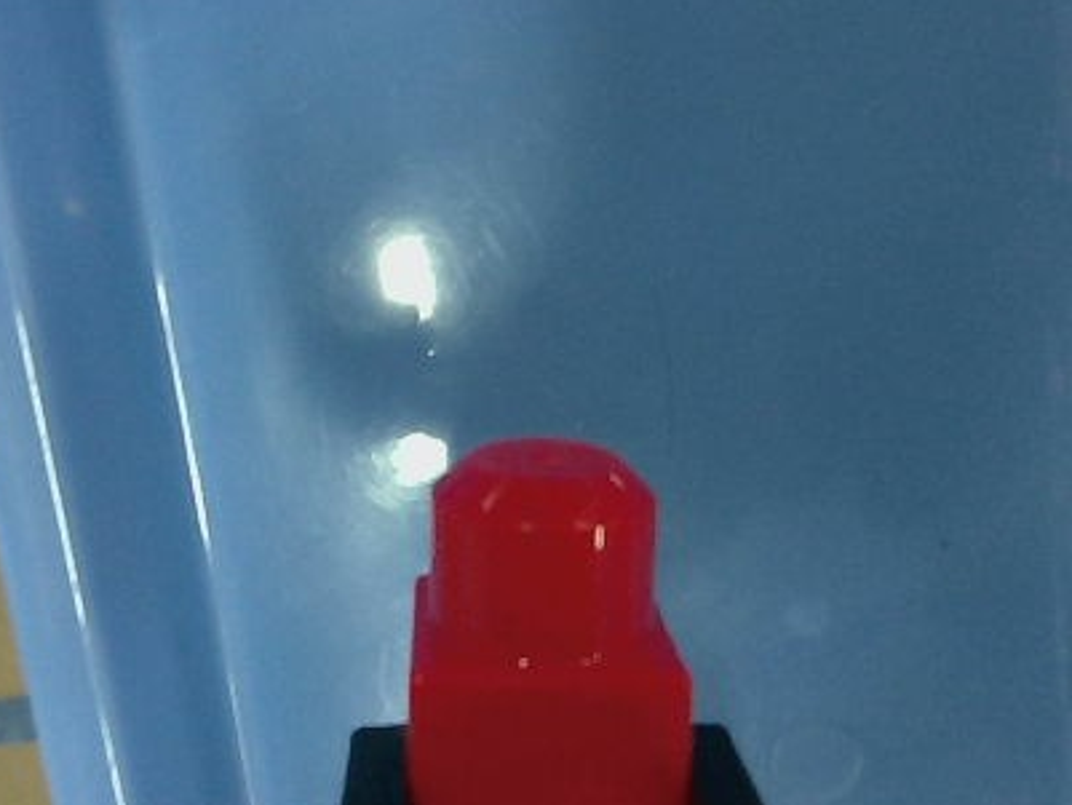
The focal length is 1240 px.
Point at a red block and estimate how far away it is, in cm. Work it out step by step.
Pixel: (552, 685)
Endpoints: (413, 714), (691, 714)
Size in pixels = 691 - 413 = 278 px
Physical size ≈ 3.2 cm
Distance from the camera = focal length · physical size / size in pixels = 1240 · 3.2 / 278 = 14.3 cm
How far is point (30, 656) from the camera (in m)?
0.201
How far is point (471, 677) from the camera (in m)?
0.140
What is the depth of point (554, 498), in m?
0.144
